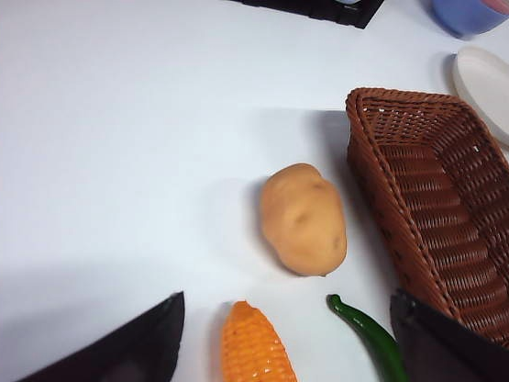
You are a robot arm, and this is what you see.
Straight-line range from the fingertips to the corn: 13.6 cm.
